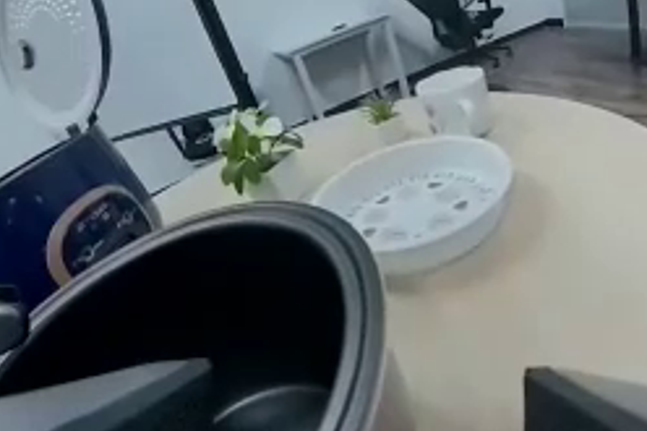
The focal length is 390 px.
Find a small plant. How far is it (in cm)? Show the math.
Location: (251, 139)
Opposite edges: (222, 168), (277, 120)
Size in the image = sqrt((277 - 222)^2 + (168 - 120)^2) = 73 px
Actual size ≈ 9.5 cm
Depth = focal length * actual size / size in the image = 390 * 9.5 / 73 = 50.8 cm
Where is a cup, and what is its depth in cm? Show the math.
Location: (452, 97)
Opposite edges: (423, 101), (489, 101)
Size in the image = 489 - 423 = 66 px
Actual size ≈ 8.8 cm
Depth = focal length * actual size / size in the image = 390 * 8.8 / 66 = 52.0 cm
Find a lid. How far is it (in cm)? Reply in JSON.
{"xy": [48, 9], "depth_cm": 40.4}
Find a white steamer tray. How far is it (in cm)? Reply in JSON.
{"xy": [423, 205], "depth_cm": 42.8}
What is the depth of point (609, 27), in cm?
343.1
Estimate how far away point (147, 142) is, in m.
2.835
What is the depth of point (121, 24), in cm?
92.3
